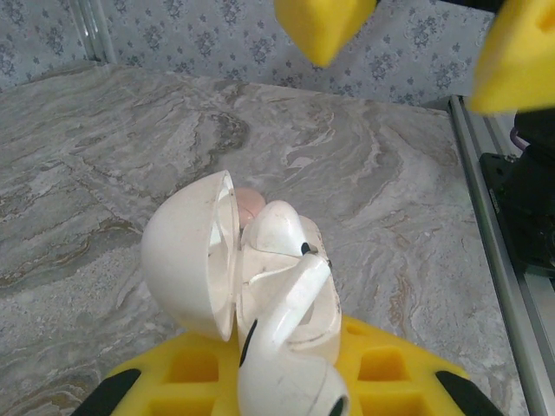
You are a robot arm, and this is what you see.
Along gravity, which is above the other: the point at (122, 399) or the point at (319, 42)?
point at (319, 42)

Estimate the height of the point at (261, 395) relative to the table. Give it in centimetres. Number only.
19

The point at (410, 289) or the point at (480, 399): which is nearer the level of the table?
point at (410, 289)

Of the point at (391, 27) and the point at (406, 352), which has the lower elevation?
point at (391, 27)

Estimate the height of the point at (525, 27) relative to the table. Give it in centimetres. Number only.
22

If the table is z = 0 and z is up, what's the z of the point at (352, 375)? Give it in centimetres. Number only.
18

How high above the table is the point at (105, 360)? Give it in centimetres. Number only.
0

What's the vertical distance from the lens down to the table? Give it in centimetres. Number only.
24

